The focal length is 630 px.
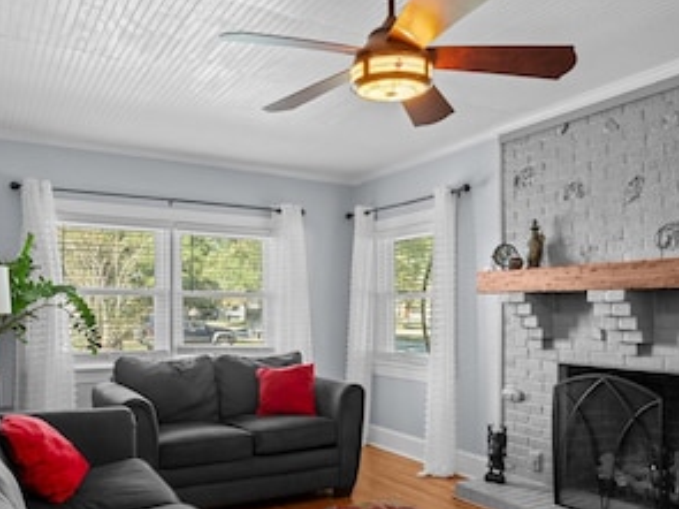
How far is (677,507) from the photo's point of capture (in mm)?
3255

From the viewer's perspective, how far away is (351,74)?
97.4 inches

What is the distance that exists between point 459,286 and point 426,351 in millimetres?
722

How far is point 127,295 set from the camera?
5096 millimetres

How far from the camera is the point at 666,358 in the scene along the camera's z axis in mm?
3396

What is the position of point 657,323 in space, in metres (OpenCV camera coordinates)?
(1.72, 0.39, 3.46)

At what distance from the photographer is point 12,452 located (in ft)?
7.82

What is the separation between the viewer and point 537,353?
162 inches

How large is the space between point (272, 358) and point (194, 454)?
4.26ft

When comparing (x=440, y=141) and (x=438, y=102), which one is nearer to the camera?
(x=438, y=102)

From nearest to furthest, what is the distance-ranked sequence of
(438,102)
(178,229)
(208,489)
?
1. (438,102)
2. (208,489)
3. (178,229)

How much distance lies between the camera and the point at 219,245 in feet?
18.1

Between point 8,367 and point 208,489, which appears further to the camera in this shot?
point 8,367

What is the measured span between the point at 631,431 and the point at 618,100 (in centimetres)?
189

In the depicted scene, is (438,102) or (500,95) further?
(500,95)

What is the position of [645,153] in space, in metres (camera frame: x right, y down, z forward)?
(1.70, -0.54, 3.64)

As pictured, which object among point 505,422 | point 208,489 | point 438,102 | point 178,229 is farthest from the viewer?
point 178,229

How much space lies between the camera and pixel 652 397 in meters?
3.44

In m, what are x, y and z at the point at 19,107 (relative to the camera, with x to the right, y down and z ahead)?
(-2.05, -0.92, 4.13)

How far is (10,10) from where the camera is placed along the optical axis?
2867mm

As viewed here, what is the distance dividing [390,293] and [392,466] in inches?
60.5

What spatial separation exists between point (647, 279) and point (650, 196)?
55 cm

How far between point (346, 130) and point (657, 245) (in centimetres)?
215
